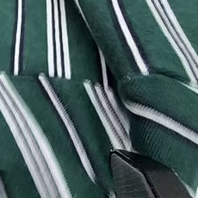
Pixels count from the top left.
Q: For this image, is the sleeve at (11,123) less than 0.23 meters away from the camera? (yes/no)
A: Yes.
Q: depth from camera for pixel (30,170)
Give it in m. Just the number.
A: 0.095
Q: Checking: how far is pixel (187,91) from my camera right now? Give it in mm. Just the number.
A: 106
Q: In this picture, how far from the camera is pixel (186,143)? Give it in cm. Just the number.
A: 9.8
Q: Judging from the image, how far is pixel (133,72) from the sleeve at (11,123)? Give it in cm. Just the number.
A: 5.3
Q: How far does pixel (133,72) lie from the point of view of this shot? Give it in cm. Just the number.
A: 11.1
